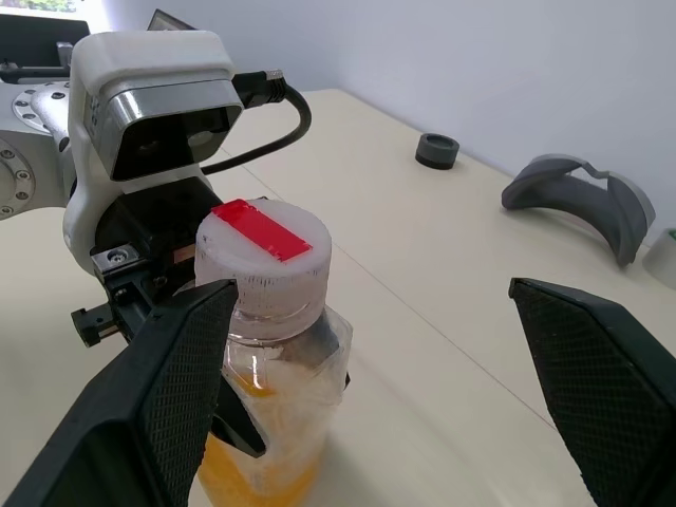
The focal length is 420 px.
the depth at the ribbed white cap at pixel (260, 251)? Roughly 12.6 cm
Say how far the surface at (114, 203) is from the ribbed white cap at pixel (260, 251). Roughly 7.6 cm
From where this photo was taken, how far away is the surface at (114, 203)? Roughly 16.3 cm
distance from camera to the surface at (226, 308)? Roughly 9.6 cm
